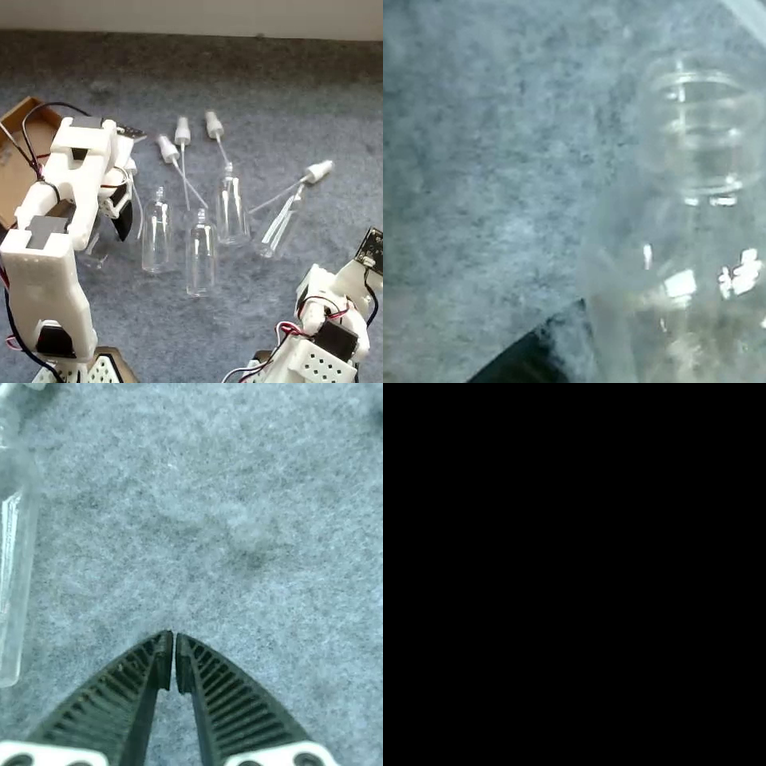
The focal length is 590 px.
Can you tell me which is farther away, the point at (417, 343) or the point at (676, 209)?
point at (417, 343)
Give me the direct distance from the point at (606, 122) to the point at (676, 209). Answer in m.
0.019
Give me the depth of the point at (606, 122). Answer in m.
0.097
Compared with the point at (507, 340), is the point at (514, 20) farther from the camera?
no
